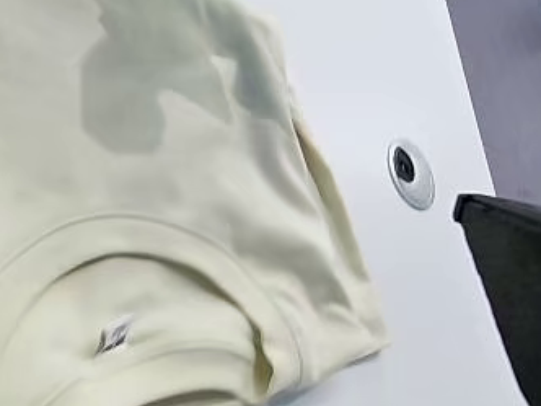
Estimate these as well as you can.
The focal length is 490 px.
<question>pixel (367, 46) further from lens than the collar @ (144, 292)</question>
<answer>Yes</answer>
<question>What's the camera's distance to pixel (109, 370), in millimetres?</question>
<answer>192 mm</answer>
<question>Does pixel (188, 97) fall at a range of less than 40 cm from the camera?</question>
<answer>Yes</answer>
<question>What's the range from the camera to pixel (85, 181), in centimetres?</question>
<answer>20.6 cm</answer>
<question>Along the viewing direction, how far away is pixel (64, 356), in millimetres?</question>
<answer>182 mm</answer>
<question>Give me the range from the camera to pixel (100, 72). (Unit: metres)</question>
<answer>0.225 m</answer>
